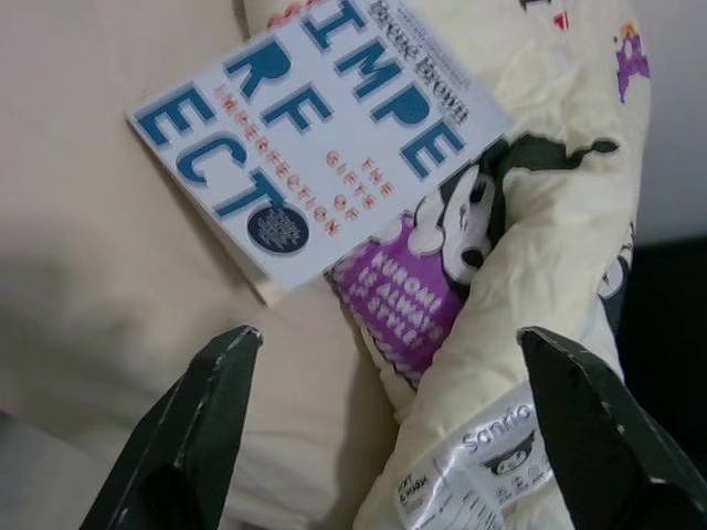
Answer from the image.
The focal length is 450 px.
- pixel [411, 187] distance to camera: 293 mm
- distance from camera to the book @ [319, 133]: 286 mm
- pixel [537, 83] distance to camera: 396 mm
- estimated depth of pixel [439, 53]: 319 mm
- pixel [352, 63] camera distance: 299 mm
